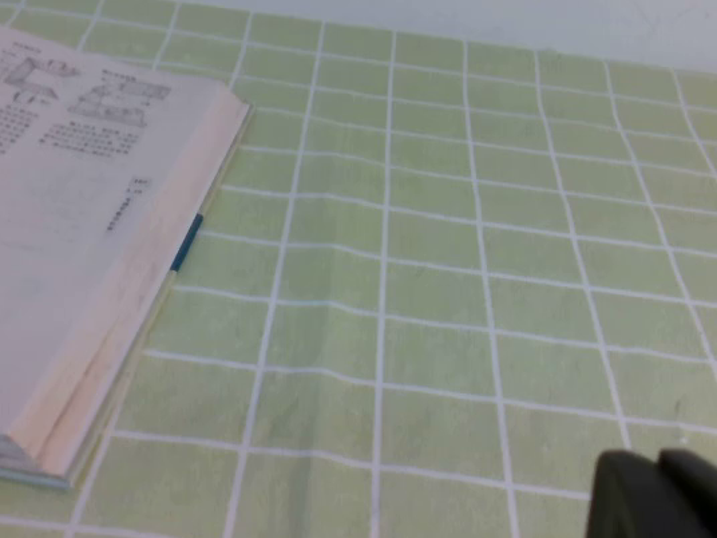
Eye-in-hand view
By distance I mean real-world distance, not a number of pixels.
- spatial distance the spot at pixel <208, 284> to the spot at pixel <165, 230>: 34 mm.
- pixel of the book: <51, 236>
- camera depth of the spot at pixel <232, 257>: 366 mm.
